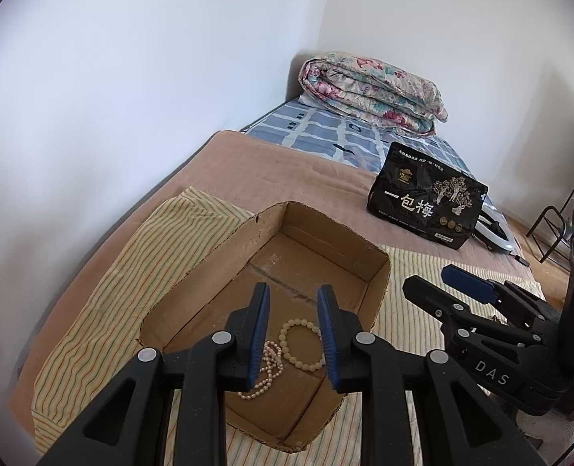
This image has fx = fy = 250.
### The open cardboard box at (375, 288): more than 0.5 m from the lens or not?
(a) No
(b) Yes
a

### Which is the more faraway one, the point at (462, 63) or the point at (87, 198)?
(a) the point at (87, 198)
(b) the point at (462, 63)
b

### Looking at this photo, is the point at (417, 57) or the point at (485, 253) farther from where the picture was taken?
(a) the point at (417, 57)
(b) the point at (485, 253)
a

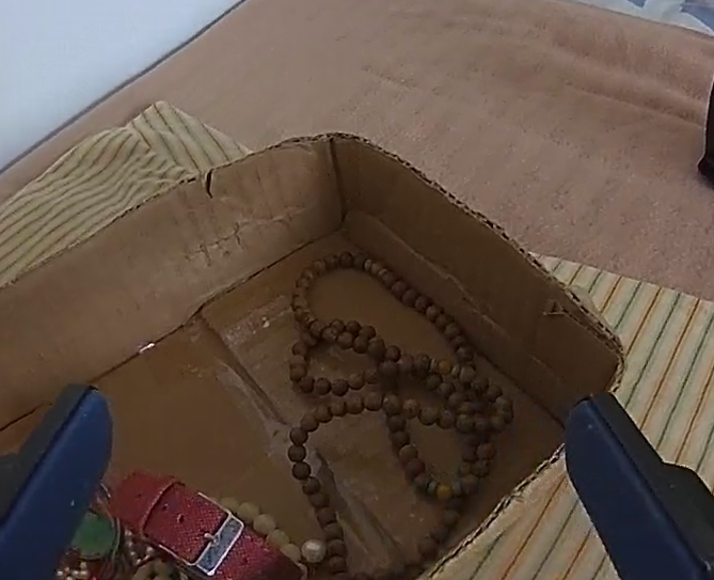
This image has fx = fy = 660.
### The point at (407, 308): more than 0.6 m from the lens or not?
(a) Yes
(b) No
b

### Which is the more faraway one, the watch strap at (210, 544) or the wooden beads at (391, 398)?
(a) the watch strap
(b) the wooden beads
b

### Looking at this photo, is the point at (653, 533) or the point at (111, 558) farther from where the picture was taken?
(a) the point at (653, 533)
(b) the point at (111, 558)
b

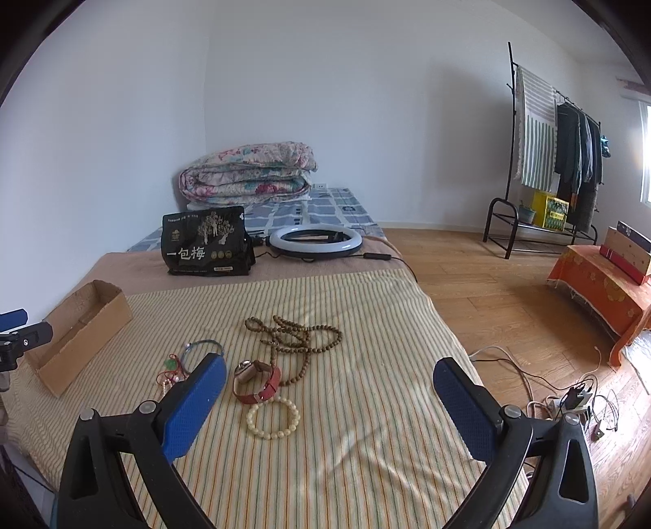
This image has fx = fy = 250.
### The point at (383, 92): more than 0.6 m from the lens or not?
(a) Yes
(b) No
a

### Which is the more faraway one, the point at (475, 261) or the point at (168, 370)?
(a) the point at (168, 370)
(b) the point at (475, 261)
b

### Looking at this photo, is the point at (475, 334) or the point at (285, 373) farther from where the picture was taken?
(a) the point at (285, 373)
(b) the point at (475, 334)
b

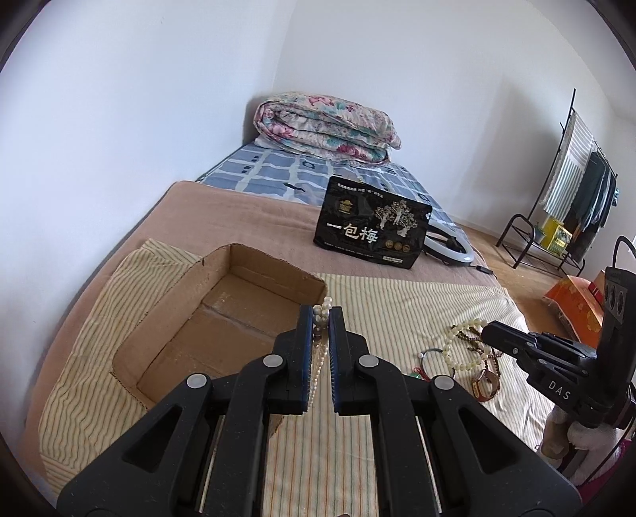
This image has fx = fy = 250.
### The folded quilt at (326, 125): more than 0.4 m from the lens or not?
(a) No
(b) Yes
b

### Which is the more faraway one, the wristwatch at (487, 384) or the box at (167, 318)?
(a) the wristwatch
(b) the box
a

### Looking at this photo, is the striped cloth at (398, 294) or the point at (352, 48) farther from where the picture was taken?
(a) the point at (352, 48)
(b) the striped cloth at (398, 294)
a

